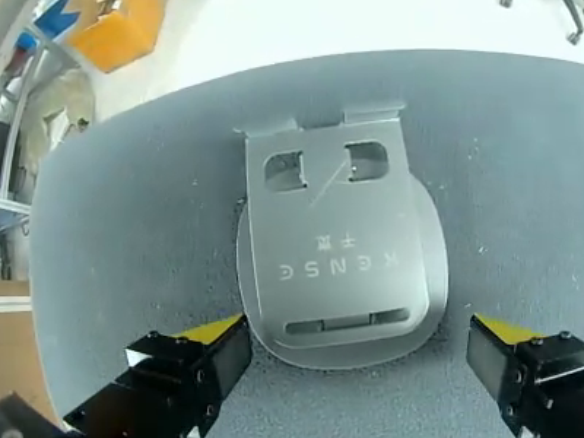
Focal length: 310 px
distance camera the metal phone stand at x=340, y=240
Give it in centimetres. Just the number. 10.5
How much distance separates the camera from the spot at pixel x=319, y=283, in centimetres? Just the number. 10.4
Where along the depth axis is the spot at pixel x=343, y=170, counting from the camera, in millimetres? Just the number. 108
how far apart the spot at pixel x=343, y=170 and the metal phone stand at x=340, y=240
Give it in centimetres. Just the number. 2.5
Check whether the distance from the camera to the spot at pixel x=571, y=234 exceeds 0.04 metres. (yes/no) Yes.
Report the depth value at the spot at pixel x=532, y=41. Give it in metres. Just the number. 0.824
